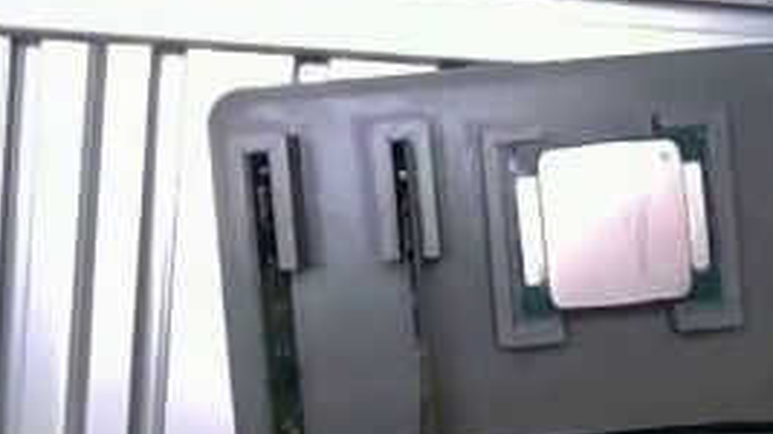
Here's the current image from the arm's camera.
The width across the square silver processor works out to 48 millimeters.
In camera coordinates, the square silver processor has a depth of 298 millimeters.
